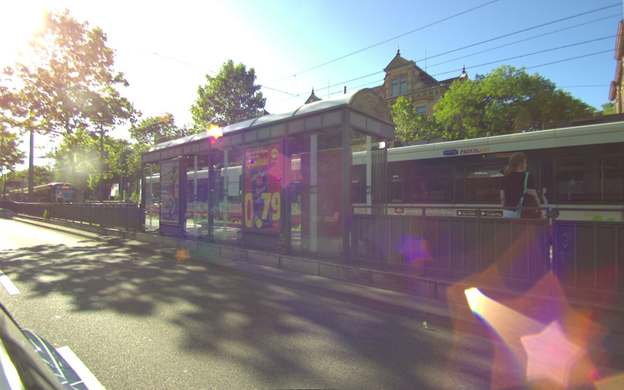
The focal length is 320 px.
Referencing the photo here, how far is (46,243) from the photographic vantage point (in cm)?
1170

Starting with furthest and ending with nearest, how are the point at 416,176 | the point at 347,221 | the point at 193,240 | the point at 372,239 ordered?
the point at 416,176
the point at 193,240
the point at 347,221
the point at 372,239

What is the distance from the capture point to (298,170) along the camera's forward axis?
6.22m

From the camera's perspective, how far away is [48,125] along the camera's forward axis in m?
16.7

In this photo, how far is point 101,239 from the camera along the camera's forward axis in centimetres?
1179

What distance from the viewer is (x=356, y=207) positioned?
5.21 m

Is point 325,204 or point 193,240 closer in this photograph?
point 325,204

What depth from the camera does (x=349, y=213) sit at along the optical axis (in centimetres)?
536

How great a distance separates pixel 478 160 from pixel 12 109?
65.0 feet

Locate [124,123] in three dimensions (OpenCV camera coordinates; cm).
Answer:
(-1092, -407, 1944)

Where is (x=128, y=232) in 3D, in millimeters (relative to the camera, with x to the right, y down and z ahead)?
(-6365, 1329, 11572)

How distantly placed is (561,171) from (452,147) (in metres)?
3.62

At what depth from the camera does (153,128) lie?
54.1m

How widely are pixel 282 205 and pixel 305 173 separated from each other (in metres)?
0.75

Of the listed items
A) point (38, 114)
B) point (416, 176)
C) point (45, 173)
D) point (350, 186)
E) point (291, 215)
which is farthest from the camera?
point (45, 173)

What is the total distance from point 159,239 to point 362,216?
22.7ft

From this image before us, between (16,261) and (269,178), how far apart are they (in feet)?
23.4

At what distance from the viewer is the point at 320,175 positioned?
594cm

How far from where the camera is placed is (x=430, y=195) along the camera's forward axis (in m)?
11.9

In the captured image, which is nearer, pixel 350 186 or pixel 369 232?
pixel 369 232

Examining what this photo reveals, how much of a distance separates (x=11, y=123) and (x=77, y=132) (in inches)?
124

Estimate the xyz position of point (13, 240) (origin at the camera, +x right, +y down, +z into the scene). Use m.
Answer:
(-11.61, 1.79, 12.84)

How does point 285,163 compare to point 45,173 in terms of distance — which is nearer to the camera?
point 285,163
